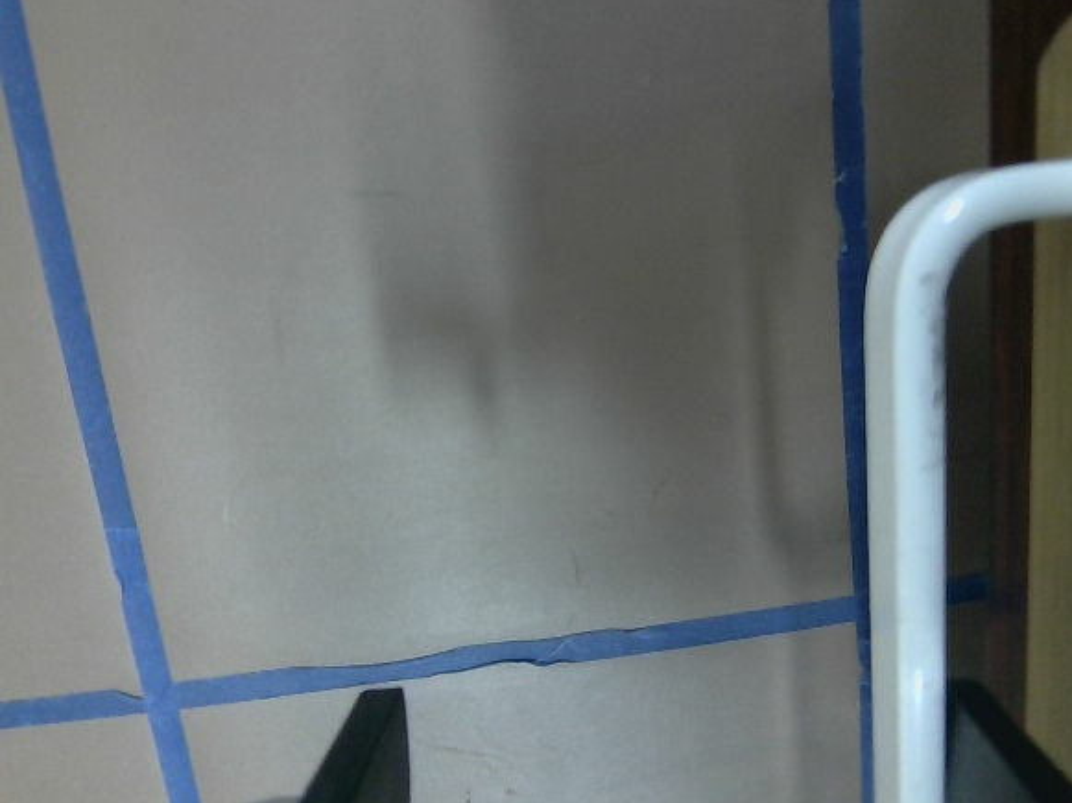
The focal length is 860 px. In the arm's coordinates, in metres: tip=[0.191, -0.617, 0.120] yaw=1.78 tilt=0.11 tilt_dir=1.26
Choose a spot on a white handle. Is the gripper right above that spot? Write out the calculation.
White handle: at (941, 222)
Where the gripper would land: (600, 508)
Gap right in the image ≈ 0.050 m
Gap up in the image ≈ 0.087 m
Image right, in the arm's axes = (cos(yaw), sin(yaw)) = (cos(1.78), sin(1.78)) = (-0.208, 0.978)
Image up, in the arm's axes = (-sin(yaw), cos(yaw)) = (-0.978, -0.208)
Move = gap right × image right + gap up × image up = 0.050 × (-0.208, 0.978) + 0.087 × (-0.978, -0.208) = (-0.095, 0.031) m
New position = tip + move = (0.191, -0.617) + (-0.095, 0.031) = (0.096, -0.586) m
Length of the move = √((-0.095)² + 0.031²) = 0.100 m
Lined up (within 0.02 m)? 0.100 ≥ 0.02, so no
